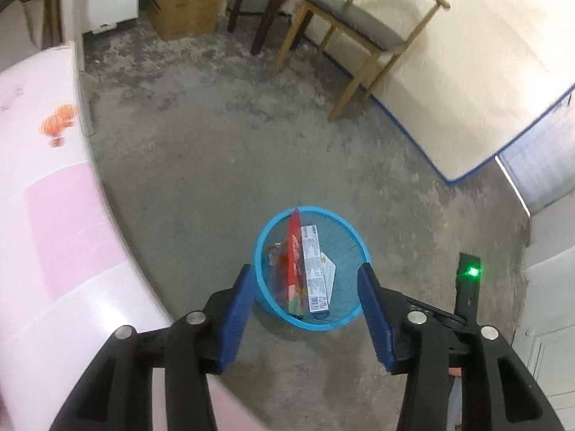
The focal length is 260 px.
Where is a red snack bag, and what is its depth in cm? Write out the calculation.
Location: (295, 264)
Edge pixels: (294, 208), (296, 316)
Apparent size = sqrt((296 - 294)**2 + (316 - 208)**2) = 108 px
True size ~ 21.0 cm
Distance from the camera = focal length * true size / apparent size = 260 * 21.0 / 108 = 50.6 cm
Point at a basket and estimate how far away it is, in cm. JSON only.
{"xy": [341, 244], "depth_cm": 57.9}
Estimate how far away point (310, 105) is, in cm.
104.0
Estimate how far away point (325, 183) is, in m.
0.871
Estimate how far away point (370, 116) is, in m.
1.199
